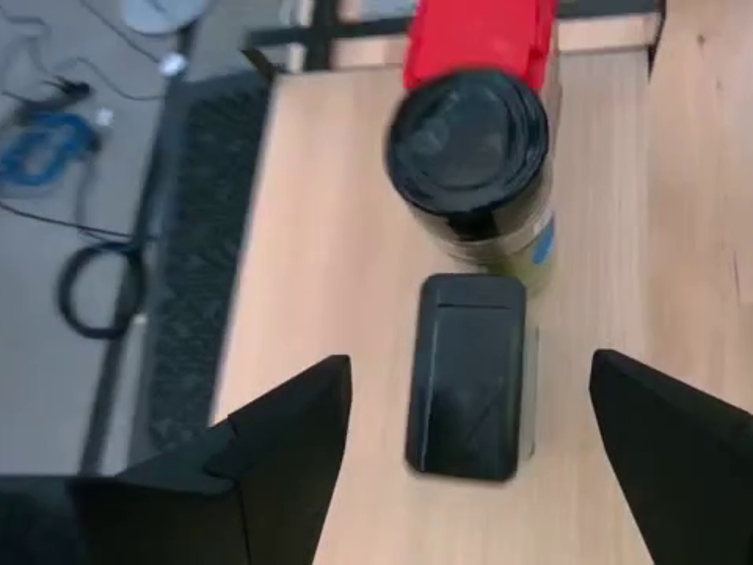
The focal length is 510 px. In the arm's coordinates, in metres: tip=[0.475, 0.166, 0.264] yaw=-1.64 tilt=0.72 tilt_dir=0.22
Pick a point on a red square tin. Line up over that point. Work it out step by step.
Red square tin: pixel (479, 36)
Going straight down, the gripper lands at: (498, 394)
Error right in the image ≈ 0.000 m
Error up in the image ≈ 0.116 m
Image right, in the arm's axes = (cos(yaw), sin(yaw)) = (cos(-1.64), sin(-1.64)) = (-0.069, -0.998)
Image up, in the arm's axes = (-sin(yaw), cos(yaw)) = (0.998, -0.069)
Move = error right × image right + error up × image up = 0.000 × (-0.069, -0.998) + 0.116 × (0.998, -0.069) = (0.116, -0.008) m
Target = tip + move = (0.475, 0.166) + (0.116, -0.008) = (0.591, 0.158) m
Length of the move = √(0.116² + (-0.008)²) = 0.116 m
Lined up before moving (within 0.02 m)? 0.116 ≥ 0.02, so no
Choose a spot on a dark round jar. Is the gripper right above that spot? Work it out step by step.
Dark round jar: pixel (469, 149)
Going straight down, the gripper lands at: (498, 394)
Error right in the image ≈ -0.001 m
Error up in the image ≈ 0.059 m
Image right, in the arm's axes = (cos(yaw), sin(yaw)) = (cos(-1.64), sin(-1.64)) = (-0.069, -0.998)
Image up, in the arm's axes = (-sin(yaw), cos(yaw)) = (0.998, -0.069)
Move = error right × image right + error up × image up = -0.001 × (-0.069, -0.998) + 0.059 × (0.998, -0.069) = (0.059, -0.003) m
Target = tip + move = (0.475, 0.166) + (0.059, -0.003) = (0.534, 0.163) m
Length of the move = √(0.059² + (-0.003)²) = 0.059 m
Lined up (within 0.02 m)? 0.059 ≥ 0.02, so no
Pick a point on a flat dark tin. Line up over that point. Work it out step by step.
Flat dark tin: pixel (469, 374)
Going straight down, the gripper lands at: (498, 394)
Error right in the image ≈ -0.007 m
Error up in the image ≈ 0.006 m
Image right, in the arm's axes = (cos(yaw), sin(yaw)) = (cos(-1.64), sin(-1.64)) = (-0.069, -0.998)
Image up, in the arm's axes = (-sin(yaw), cos(yaw)) = (0.998, -0.069)
Move = error right × image right + error up × image up = -0.007 × (-0.069, -0.998) + 0.006 × (0.998, -0.069) = (0.006, 0.007) m
Target = tip + move = (0.475, 0.166) + (0.006, 0.007) = (0.481, 0.173) m
Length of the move = √(0.006² + 0.007²) = 0.009 m
Lined up before moving (within 0.02 m)? 0.009 < 0.02, so yes
